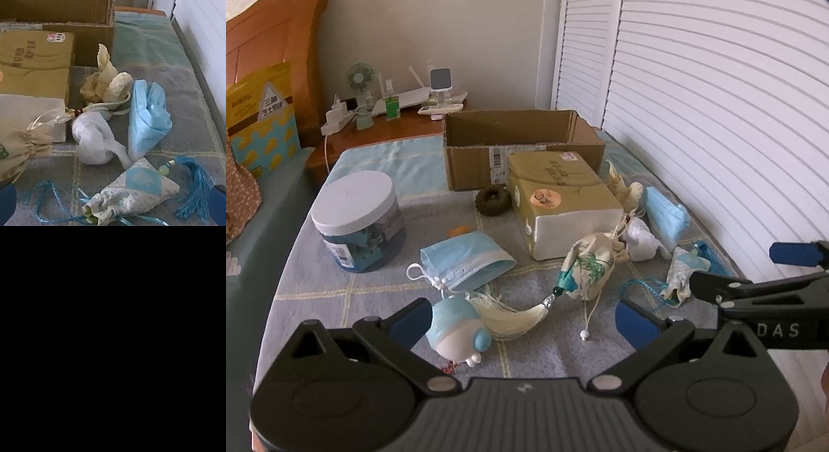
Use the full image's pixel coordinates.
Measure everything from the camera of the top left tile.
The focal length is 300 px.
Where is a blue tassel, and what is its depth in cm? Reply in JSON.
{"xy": [194, 182], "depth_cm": 26.9}
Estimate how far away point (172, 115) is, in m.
0.338
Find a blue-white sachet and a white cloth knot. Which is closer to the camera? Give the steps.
Blue-white sachet: pixel (135, 194), depth ~ 22.6 cm
White cloth knot: pixel (96, 140), depth ~ 26.0 cm
Compare the depths: 22.6 < 26.0
Answer: blue-white sachet
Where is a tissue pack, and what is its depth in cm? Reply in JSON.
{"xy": [25, 77], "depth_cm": 27.4}
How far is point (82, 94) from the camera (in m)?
0.334
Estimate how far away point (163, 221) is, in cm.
23.6
